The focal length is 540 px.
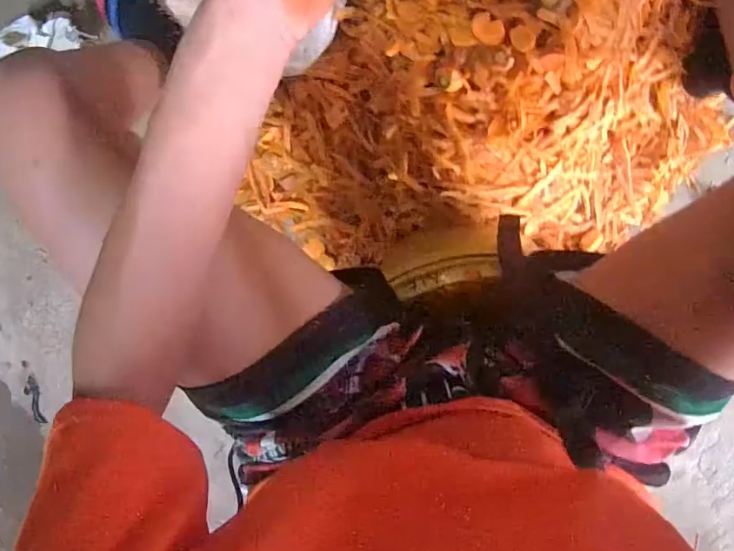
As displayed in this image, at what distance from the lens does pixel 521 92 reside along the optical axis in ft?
1.729

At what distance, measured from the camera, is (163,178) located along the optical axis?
263 mm

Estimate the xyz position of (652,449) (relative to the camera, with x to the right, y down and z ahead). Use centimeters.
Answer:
(23.2, 14.8, 38.0)

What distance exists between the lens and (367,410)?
41.1cm

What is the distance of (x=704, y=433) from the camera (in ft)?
2.803

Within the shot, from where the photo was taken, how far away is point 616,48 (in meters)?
0.484

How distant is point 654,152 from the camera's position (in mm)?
675

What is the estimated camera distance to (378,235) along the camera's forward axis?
75.5 centimetres

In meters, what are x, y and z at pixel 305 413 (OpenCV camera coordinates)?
(-0.047, 0.108, 0.408)

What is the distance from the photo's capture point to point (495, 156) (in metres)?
0.587

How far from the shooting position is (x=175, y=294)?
29.7 centimetres

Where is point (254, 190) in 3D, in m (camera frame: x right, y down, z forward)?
(-0.166, -0.124, 0.777)
